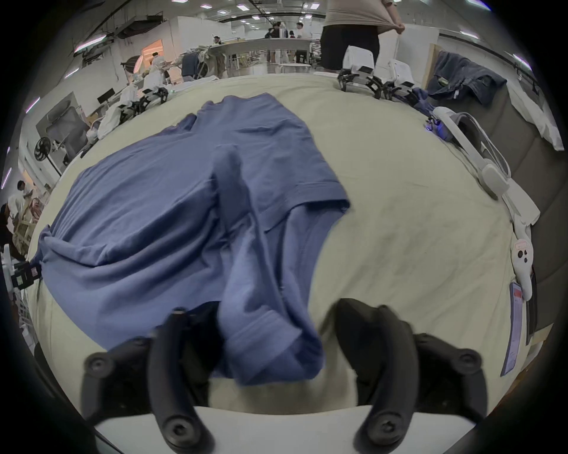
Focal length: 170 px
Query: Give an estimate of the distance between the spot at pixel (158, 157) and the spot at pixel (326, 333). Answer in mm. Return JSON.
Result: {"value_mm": 305}
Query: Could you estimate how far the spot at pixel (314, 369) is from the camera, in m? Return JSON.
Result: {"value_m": 0.082}
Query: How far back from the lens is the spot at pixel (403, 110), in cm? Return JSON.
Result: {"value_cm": 35.4}
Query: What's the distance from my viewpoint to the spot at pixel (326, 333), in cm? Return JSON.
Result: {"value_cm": 9.4}
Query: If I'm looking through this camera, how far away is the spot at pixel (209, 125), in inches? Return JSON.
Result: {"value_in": 8.9}
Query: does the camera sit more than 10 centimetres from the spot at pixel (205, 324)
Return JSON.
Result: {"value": false}
